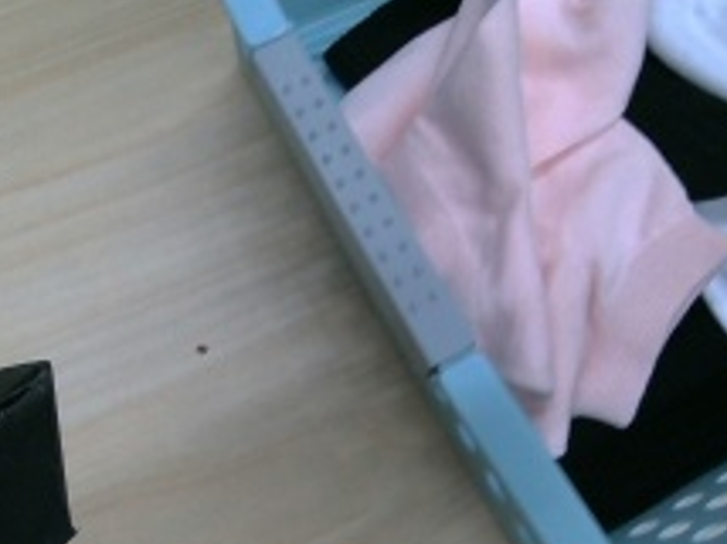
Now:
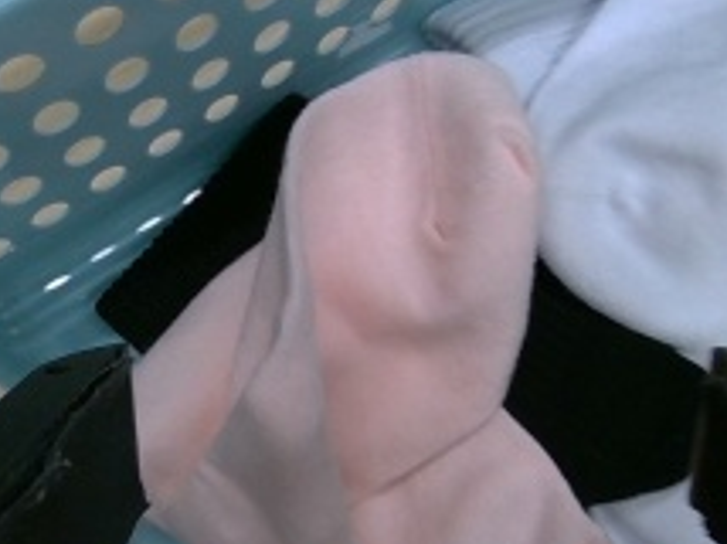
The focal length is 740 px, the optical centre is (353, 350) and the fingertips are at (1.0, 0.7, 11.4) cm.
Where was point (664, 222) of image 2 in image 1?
out of view
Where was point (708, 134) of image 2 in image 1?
out of view
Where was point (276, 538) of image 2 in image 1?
[465, 178]
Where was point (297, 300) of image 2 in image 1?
[492, 16]
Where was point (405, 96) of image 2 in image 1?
out of view
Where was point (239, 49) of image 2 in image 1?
out of view
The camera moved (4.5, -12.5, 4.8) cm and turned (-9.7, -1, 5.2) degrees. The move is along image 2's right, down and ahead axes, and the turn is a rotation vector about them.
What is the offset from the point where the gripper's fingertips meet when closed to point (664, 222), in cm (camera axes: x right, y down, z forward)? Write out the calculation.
Same point in image 1: out of view, so can't triangulate
Estimated depth: about 16.2 cm
Right of the camera = (x - centre x) * depth / focal length = (664 - 353) * 16.2 / 740 = 6.8 cm
Down from the camera = (y - centre y) * depth / focal length = (222 - 350) * 16.2 / 740 = -2.8 cm
From the fingertips = (right, down, depth) - fingertips = (6.8, -2.8, 16.2) - (1.0, 0.7, 11.4) = (5.8, -3.5, 4.8) cm
Would closing now pinch that exact spot? no
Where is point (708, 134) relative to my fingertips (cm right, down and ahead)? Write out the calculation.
Same point in image 1: out of view, so can't triangulate
Estimated depth: about 15.8 cm
Right of the camera = (x - centre x) * depth / focal length = (708 - 353) * 15.8 / 740 = 7.6 cm
Down from the camera = (y - centre y) * depth / focal length = (134 - 350) * 15.8 / 740 = -4.6 cm
From the fingertips = (right, down, depth) - fingertips = (7.6, -4.6, 15.8) - (1.0, 0.7, 11.4) = (6.6, -5.3, 4.4) cm
Would closing now pinch that exact spot? no
